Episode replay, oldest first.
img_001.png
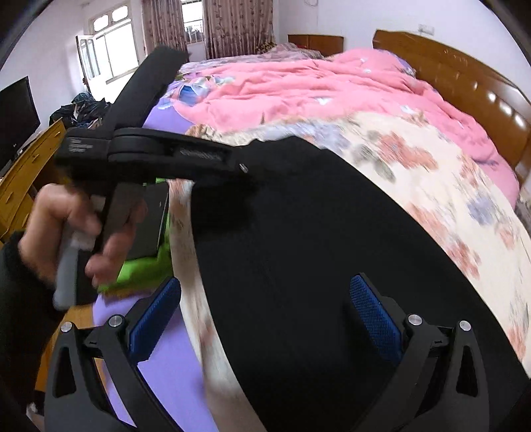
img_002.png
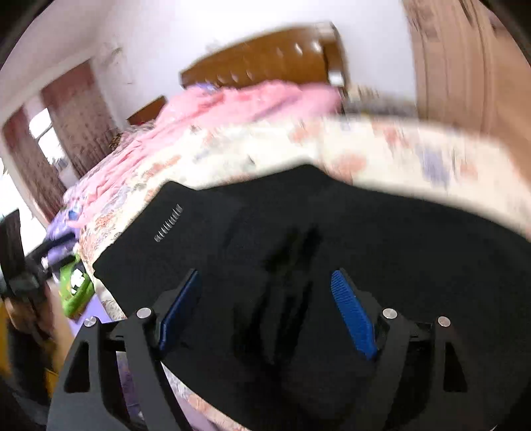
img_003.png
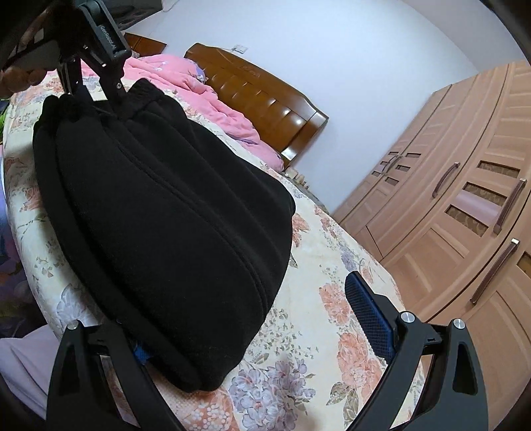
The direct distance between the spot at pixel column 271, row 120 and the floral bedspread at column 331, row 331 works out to 1.78 meters.
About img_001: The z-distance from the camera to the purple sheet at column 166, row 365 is 0.18 meters.
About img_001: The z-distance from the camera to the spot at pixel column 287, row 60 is 2.05 meters.
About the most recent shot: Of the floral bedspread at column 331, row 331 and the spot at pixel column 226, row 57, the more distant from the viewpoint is the spot at pixel column 226, row 57.
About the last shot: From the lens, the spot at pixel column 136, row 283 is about 0.08 meters away.
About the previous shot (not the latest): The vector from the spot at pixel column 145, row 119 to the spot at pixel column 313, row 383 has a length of 3.90 meters.
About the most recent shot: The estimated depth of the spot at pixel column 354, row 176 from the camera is 1.79 meters.
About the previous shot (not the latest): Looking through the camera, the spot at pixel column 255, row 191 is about 0.29 meters away.
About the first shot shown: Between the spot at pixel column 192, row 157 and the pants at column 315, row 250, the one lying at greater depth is the pants at column 315, row 250.
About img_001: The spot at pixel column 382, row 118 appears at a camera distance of 0.34 meters.
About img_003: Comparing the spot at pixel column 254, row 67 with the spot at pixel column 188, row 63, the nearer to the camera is the spot at pixel column 188, row 63.
